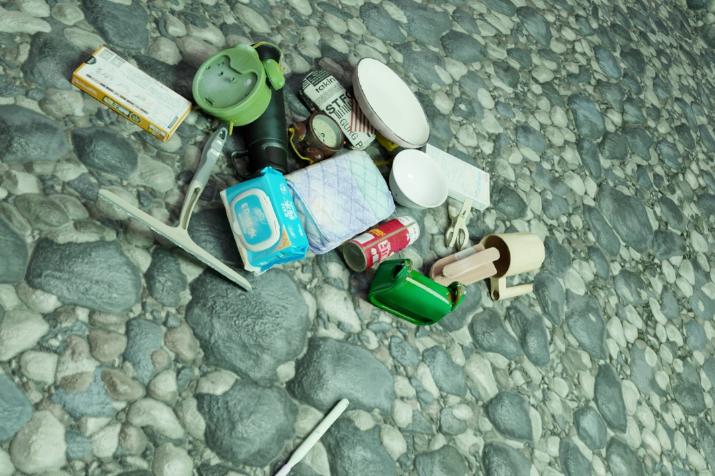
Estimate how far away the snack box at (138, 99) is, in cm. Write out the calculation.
Edges: (83, 62), (180, 124)
True size across the line of sight ≈ 17.2 cm
Size in pixels = √((180 - 83)² + (124 - 62)²) = 115 px
Focal length ≈ 610 px
Depth = focal length × true size / size in pixels = 610 × 17.2 / 115 = 91.2 cm
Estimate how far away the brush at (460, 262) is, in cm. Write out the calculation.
Edges: (430, 278), (499, 253)
True size across the line of sight ≈ 13.0 cm
Size in pixels = √((499 - 430)² + (278 - 253)²) = 73 px
Depth = focal length × true size / size in pixels = 610 × 13.0 / 73 = 108.6 cm
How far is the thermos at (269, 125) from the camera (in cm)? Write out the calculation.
Edges: (259, 42), (259, 175)
True size across the line of sight ≈ 21.7 cm
Size in pixels = 175 - 42 = 133 px
Depth = focal length × true size / size in pixels = 610 × 21.7 / 133 = 99.5 cm
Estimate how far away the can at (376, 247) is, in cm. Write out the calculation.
Edges: (345, 261), (417, 222)
True size across the line of sight ≈ 13.6 cm
Size in pixels = √((417 - 345)² + (261 - 222)²) = 82 px
Depth = focal length × true size / size in pixels = 610 × 13.6 / 82 = 101.2 cm
